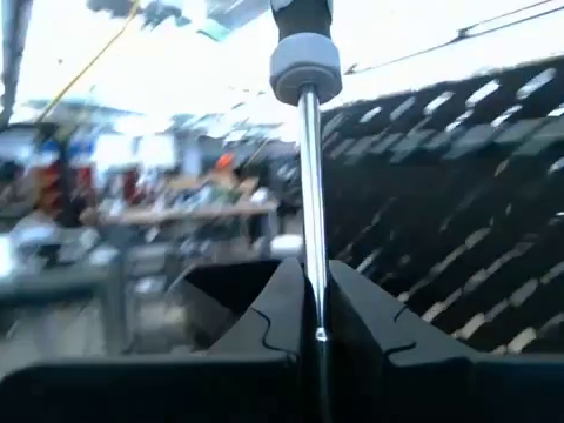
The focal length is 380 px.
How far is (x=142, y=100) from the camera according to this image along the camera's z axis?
377.9 centimetres

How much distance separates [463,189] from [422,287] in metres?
0.065

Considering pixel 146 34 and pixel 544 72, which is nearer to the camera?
pixel 544 72

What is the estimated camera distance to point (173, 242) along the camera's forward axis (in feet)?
9.200

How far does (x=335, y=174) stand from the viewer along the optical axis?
0.292 meters

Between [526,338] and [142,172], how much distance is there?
8.489 ft

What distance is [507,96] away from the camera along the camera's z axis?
0.193m

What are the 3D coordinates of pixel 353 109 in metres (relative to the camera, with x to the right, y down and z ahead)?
(0.052, -0.074, 0.277)

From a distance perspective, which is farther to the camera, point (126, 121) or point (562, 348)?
point (126, 121)

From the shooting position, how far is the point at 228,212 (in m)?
2.760

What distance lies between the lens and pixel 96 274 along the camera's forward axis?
2.775 feet

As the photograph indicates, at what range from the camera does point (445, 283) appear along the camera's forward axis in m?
0.222

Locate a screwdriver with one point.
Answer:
[306, 176]

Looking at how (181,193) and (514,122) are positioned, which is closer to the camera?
(514,122)

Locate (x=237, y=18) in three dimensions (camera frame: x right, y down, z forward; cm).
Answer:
(-44.1, -193.0, 379.2)

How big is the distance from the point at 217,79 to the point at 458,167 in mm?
3966

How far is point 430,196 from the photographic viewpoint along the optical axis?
0.228m

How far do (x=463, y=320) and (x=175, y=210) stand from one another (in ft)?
8.219
